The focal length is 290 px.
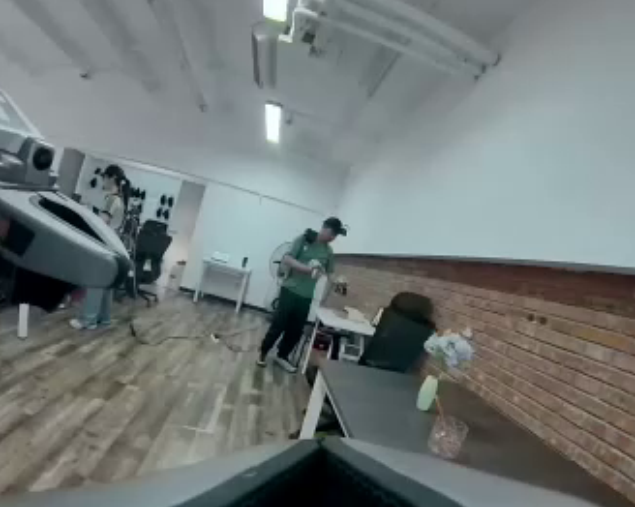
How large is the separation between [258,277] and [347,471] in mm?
5086

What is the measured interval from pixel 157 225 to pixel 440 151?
346.1 centimetres

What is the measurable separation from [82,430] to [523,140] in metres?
2.70

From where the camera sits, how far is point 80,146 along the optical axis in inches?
193.35

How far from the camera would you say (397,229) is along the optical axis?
2485mm

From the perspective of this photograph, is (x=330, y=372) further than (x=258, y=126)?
No

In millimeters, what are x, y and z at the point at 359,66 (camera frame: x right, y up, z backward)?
(407, 1917, -2779)

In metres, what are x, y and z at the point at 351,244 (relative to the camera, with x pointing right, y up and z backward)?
(0.441, 0.118, -3.816)

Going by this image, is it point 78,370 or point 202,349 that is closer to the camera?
point 78,370

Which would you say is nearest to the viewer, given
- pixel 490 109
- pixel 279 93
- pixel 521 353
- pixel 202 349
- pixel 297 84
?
pixel 521 353

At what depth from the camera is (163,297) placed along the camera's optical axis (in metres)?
4.32

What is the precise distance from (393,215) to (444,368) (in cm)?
152.9

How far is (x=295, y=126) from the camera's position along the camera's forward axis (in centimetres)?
448.3

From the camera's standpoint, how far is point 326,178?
17.315ft

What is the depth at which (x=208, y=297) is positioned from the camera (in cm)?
501.8

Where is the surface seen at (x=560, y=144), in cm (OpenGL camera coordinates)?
(102.1, 50.1, -101.4)

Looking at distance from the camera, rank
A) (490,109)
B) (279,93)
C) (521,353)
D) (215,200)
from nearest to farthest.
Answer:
(521,353) → (490,109) → (279,93) → (215,200)

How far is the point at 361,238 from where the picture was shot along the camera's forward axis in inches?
136.67

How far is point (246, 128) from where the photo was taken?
17.249 ft

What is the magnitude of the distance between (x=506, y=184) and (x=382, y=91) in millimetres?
2208

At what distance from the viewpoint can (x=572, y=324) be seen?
34.41 inches

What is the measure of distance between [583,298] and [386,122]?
3253mm

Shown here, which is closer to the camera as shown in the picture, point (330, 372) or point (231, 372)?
point (330, 372)
